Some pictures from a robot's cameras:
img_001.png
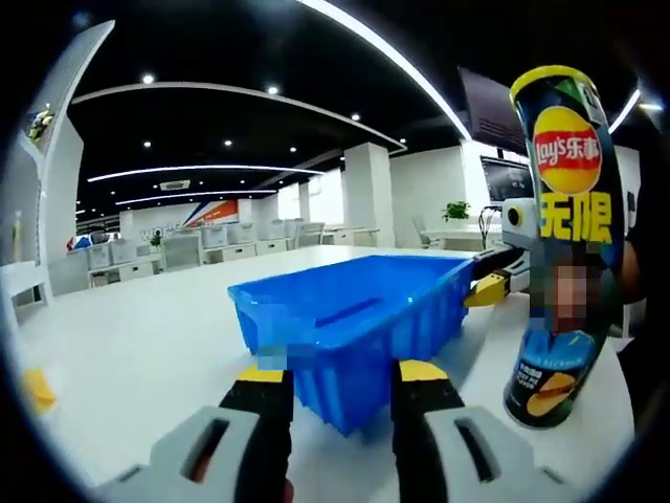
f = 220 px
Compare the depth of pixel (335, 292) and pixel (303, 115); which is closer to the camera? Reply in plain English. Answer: Between pixel (335, 292) and pixel (303, 115), the one more in the foreground is pixel (335, 292).
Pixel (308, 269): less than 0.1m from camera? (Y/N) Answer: N
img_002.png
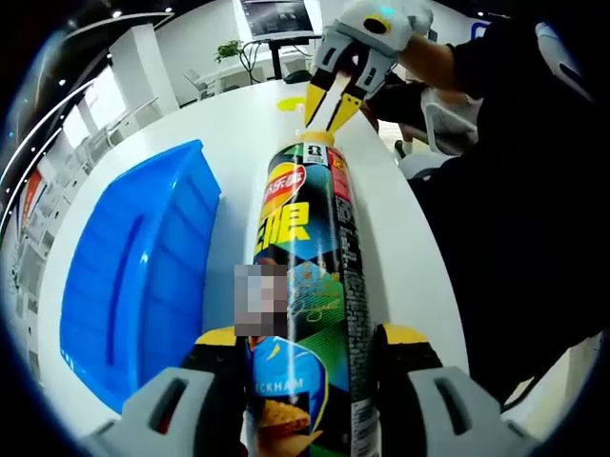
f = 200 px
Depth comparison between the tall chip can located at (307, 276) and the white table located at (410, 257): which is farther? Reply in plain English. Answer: Of the tall chip can located at (307, 276) and the white table located at (410, 257), the more distant from the viewpoint is the white table.
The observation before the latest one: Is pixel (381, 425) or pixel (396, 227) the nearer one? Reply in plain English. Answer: Between pixel (381, 425) and pixel (396, 227), the lens is nearest to pixel (381, 425).
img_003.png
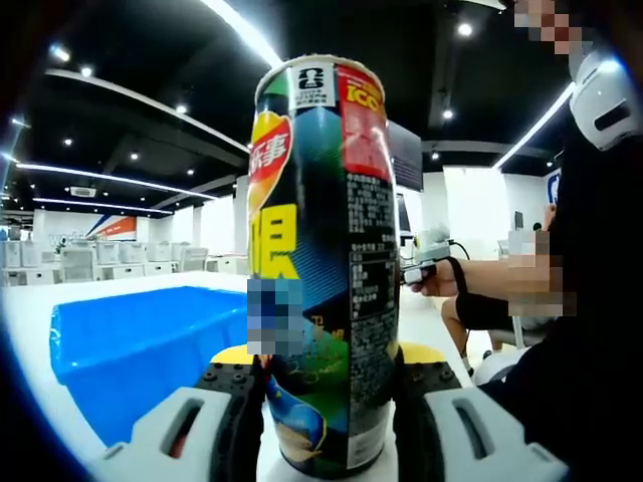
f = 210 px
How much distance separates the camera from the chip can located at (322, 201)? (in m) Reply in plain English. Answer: Measured from the camera, the chip can located at (322, 201) is 0.06m away.
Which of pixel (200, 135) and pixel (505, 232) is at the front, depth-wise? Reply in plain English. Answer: Between pixel (200, 135) and pixel (505, 232), the one that comes first in depth is pixel (200, 135).
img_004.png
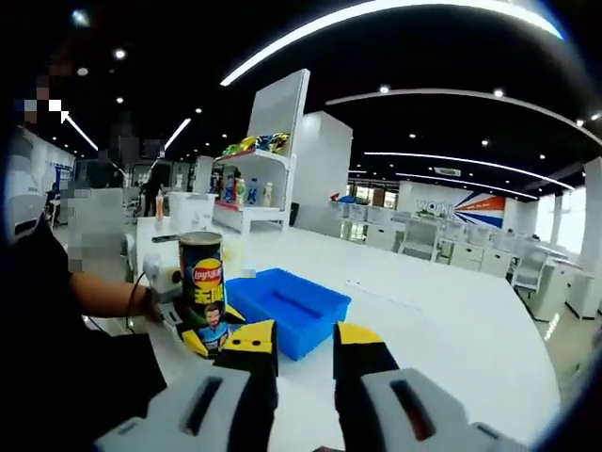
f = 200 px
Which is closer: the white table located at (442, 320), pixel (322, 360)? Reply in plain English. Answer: Comparing the white table located at (442, 320) and pixel (322, 360), the smaller distance from the camera belongs to pixel (322, 360).
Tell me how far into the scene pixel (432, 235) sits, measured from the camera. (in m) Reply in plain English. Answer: Pixel (432, 235) lies at roughly 2.04m from the camera.
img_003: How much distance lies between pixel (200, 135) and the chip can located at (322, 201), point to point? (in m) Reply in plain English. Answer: Measured point to point, pixel (200, 135) and the chip can located at (322, 201) are 3.93m apart.
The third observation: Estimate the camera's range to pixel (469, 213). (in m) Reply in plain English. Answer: From the look of it, pixel (469, 213) is 3.64m from the camera.
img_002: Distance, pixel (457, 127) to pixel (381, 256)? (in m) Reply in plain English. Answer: The Euclidean distance from pixel (457, 127) to pixel (381, 256) measures 0.81m.
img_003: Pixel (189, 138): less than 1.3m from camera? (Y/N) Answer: N
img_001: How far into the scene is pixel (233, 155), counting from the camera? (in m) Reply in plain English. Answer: The estimated depth of pixel (233, 155) from the camera is 4.31m.
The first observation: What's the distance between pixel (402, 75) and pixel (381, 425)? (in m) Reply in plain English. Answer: From pixel (402, 75) to pixel (381, 425) it is 3.36m.
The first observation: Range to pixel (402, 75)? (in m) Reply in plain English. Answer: From where the picture was taken, pixel (402, 75) is about 2.17m away.
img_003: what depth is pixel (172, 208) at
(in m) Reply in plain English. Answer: The range from the camera to pixel (172, 208) is 5.36m.
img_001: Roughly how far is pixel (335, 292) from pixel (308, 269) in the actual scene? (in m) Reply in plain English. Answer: The segment joining pixel (335, 292) and pixel (308, 269) has a length of 0.05m.
